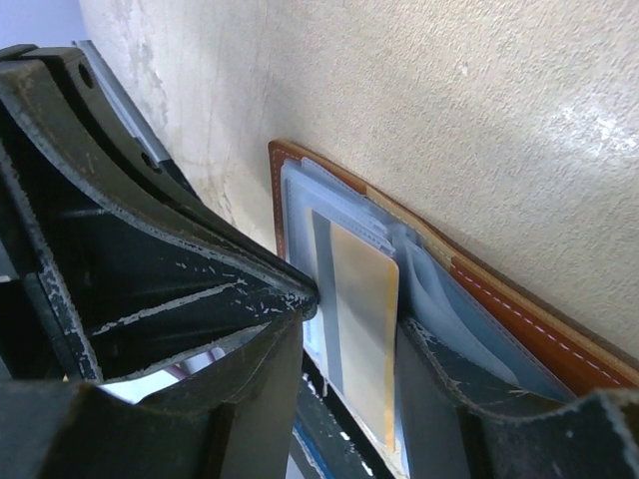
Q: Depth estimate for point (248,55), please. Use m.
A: About 0.187 m
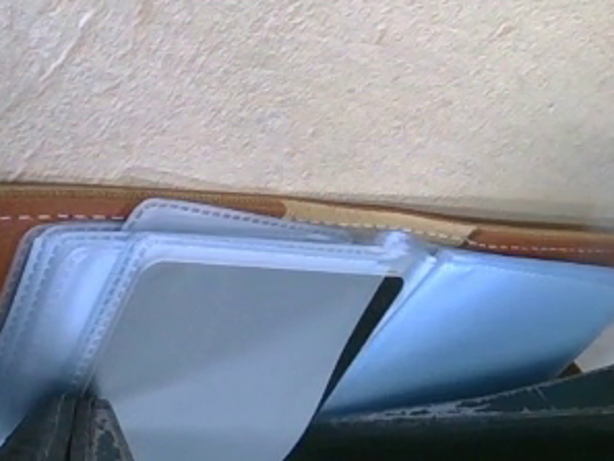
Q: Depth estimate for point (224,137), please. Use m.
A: About 0.132 m
